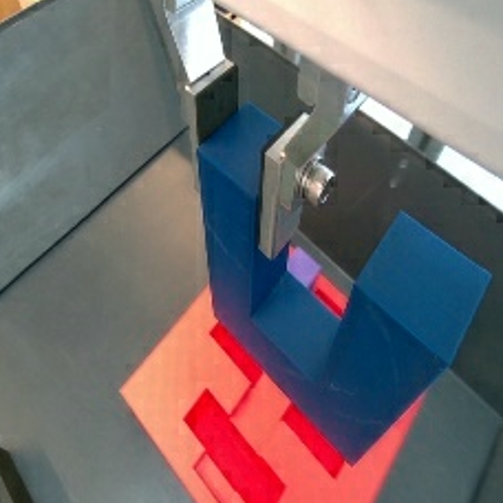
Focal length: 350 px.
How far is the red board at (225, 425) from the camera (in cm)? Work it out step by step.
True span ≈ 24.5 cm
Edge pixels: (133, 377), (371, 502)
Span in the image = √((371 - 133)² + (502 - 377)²) = 269 px
Distance = focal length · true span / span in the image = 350 · 24.5 / 269 = 31.9 cm
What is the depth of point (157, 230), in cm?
49.8
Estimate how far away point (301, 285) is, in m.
0.187
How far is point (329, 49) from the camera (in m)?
0.073
